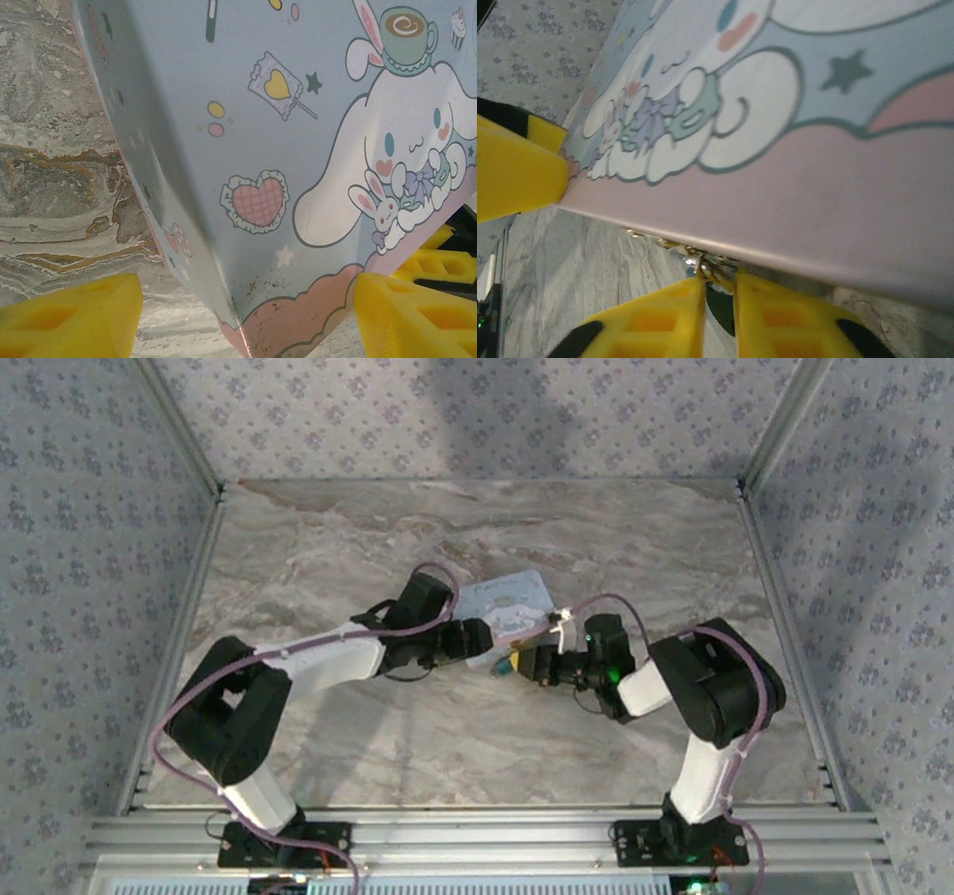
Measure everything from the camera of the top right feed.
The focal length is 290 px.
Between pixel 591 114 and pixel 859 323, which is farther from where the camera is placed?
pixel 591 114

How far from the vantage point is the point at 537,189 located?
9.3cm

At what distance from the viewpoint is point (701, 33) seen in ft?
0.212

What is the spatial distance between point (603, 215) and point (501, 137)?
4.5 centimetres

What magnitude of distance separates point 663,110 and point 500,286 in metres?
0.547

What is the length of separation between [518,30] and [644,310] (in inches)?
27.16

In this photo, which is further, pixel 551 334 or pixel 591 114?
pixel 551 334

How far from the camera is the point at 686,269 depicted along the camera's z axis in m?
0.154

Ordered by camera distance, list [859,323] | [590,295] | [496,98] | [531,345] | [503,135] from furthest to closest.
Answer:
[496,98], [531,345], [590,295], [503,135], [859,323]

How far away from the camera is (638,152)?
0.217ft

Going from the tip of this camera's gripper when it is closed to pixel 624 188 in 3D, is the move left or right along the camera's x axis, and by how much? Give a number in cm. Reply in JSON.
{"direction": "left", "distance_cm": 2.1}

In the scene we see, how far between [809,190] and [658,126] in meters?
0.042

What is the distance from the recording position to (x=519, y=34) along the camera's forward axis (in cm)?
56.0

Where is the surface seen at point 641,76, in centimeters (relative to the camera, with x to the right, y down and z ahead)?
(-2.2, -3.0, 8.5)

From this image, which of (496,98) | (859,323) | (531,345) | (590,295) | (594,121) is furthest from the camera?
(496,98)

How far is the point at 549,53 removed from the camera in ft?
1.951

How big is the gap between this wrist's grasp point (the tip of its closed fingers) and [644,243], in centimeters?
11.3

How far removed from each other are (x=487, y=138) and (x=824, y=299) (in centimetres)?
11.5

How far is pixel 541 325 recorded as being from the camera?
273 mm

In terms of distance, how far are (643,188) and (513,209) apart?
0.057 m

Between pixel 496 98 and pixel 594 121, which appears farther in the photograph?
pixel 496 98

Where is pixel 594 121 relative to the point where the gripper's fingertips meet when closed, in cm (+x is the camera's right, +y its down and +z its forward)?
(-4.6, -5.7, 1.4)

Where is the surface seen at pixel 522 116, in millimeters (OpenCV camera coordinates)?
(-111, -36, 166)

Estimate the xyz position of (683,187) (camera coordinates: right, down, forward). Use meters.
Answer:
(-0.005, 0.001, 0.047)

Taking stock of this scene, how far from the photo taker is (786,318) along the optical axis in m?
0.073

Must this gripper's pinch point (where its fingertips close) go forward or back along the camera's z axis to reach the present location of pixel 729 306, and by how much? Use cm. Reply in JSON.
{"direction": "forward", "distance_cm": 2.3}

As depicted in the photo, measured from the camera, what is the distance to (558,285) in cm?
28.0
